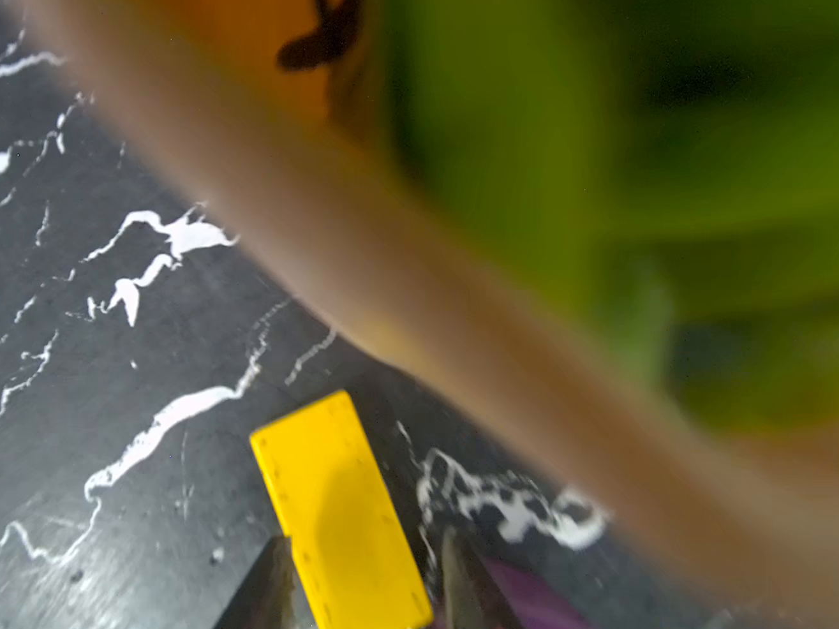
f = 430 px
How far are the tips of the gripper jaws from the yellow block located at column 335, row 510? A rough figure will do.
21 mm
